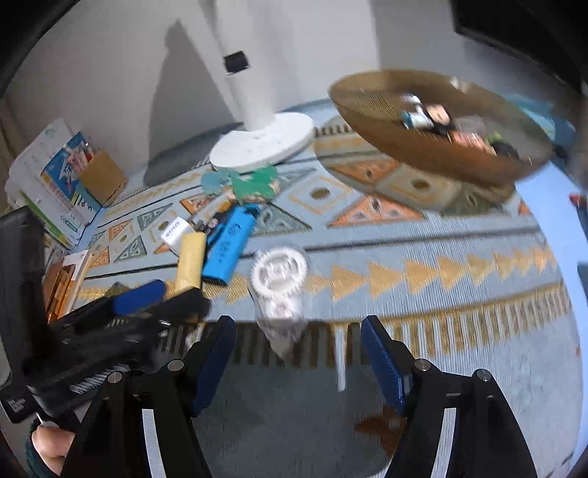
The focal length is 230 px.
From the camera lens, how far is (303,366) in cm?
13.0

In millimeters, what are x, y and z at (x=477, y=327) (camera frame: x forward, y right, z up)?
(109, 120, -44)

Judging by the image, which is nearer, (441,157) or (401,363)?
(401,363)

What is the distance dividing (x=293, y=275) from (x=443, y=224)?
0.427ft

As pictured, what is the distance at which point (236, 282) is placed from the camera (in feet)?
0.580

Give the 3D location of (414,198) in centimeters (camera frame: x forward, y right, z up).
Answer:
(17.9, 10.7, 5.6)

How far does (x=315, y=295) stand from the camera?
0.507 feet

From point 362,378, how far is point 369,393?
0.43 inches

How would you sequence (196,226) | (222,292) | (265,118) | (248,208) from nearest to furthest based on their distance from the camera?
(222,292) → (248,208) → (196,226) → (265,118)

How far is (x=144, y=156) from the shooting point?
40.1cm

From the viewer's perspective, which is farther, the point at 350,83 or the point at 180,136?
the point at 180,136

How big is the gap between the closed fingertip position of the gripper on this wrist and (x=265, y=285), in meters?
0.038

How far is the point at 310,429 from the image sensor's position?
106 millimetres

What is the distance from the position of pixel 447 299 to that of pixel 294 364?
0.109 metres

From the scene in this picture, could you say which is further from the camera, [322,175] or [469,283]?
[322,175]

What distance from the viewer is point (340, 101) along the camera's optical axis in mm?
204

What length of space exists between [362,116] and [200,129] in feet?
1.183

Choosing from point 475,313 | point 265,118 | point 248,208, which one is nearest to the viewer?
point 475,313

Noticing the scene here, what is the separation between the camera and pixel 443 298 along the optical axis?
0.128 metres

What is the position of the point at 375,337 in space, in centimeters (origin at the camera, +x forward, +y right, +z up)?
(9.2, 3.5, -3.4)

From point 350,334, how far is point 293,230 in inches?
3.90

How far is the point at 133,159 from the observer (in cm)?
40.4

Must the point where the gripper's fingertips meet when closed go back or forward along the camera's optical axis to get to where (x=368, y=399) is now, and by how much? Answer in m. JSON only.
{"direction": "back", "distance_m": 0.020}

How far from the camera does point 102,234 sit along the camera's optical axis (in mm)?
318

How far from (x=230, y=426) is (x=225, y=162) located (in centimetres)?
28.2

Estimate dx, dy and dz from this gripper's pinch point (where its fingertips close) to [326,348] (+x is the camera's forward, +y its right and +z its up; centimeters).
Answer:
(0.4, 1.7, -1.8)

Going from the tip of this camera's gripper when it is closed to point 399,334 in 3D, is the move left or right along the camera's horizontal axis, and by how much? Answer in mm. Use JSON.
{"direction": "right", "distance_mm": 63}
